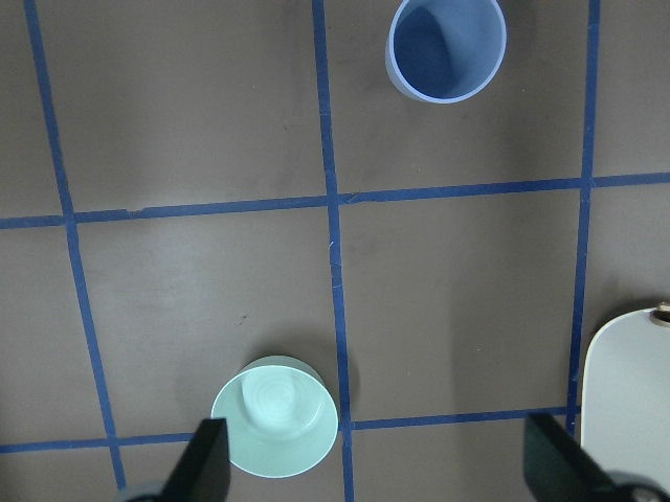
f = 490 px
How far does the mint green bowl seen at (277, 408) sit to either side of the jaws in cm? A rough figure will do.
7 centimeters left

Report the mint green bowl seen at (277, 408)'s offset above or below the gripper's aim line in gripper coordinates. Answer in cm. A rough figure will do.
14 centimeters down

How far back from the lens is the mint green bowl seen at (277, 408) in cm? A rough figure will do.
50 centimeters

